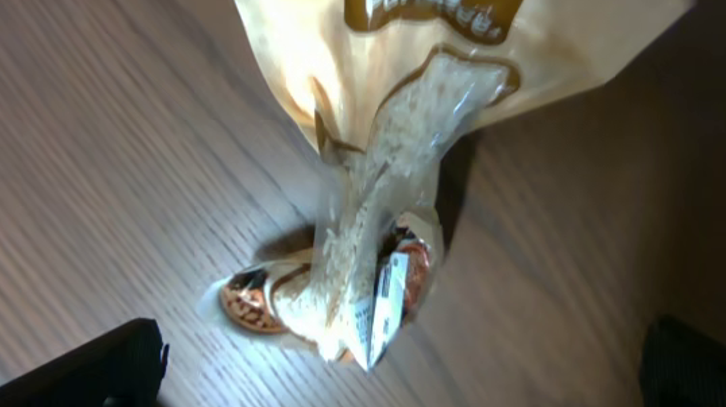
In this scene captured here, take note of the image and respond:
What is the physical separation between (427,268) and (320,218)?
4.2 centimetres

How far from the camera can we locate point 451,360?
21.8cm

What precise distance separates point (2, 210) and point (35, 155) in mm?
36

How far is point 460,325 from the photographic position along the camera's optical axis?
215mm

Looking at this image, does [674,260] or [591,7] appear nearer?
[591,7]

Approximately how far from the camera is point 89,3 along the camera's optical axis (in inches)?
8.19

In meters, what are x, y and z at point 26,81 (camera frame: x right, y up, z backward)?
(-0.168, 0.061, -0.217)

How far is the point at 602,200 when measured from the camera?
0.199m

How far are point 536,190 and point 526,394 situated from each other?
101 millimetres

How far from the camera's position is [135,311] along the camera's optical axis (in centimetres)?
23.0

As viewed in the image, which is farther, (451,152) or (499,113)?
(451,152)

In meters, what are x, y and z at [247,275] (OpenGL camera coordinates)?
(-0.048, -0.030, -0.183)

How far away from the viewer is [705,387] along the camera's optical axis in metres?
0.072

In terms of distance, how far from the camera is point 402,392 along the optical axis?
22.2 cm

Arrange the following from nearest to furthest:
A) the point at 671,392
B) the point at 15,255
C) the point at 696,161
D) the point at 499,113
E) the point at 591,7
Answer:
the point at 671,392
the point at 591,7
the point at 499,113
the point at 696,161
the point at 15,255

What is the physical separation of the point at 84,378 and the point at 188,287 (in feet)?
0.520

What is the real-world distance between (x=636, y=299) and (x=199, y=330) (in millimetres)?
215

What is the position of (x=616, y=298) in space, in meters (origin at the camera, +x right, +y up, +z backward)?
(0.120, -0.045, -0.205)

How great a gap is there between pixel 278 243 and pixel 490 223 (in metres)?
0.103

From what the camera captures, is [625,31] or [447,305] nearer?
[625,31]

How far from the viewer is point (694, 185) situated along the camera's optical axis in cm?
19.4

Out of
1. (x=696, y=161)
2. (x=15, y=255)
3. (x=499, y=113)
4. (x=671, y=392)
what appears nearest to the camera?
(x=671, y=392)

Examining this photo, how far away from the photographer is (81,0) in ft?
0.683
